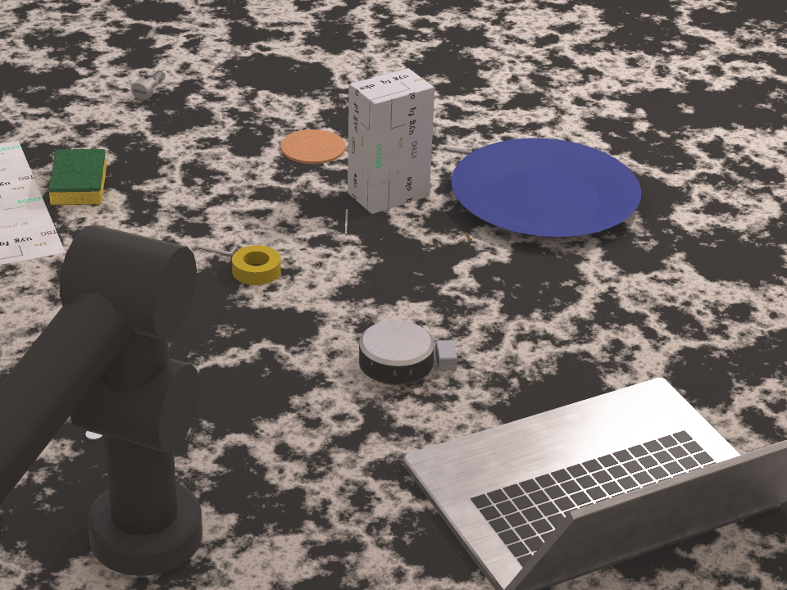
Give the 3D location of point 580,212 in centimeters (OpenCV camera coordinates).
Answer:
(24.6, -10.8, 211.1)

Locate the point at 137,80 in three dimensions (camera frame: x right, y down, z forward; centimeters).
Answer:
(-37.0, -30.9, 232.4)

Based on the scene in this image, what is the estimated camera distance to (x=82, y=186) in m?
2.09

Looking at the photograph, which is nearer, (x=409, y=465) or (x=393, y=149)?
(x=409, y=465)

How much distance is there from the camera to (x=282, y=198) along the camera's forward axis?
212.6cm

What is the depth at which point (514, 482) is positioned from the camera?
5.454ft

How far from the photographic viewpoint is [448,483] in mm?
1657

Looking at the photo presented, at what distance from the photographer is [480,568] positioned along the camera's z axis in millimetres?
1570

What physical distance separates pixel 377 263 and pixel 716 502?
627mm

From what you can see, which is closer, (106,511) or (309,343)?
(106,511)

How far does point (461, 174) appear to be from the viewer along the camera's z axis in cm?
215.4

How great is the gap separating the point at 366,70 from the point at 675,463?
37.91 inches

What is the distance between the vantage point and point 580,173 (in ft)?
7.19

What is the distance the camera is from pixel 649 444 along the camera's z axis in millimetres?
1716

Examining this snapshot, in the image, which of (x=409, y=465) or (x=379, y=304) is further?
(x=379, y=304)

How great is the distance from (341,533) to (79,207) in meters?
0.70

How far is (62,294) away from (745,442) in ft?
2.52
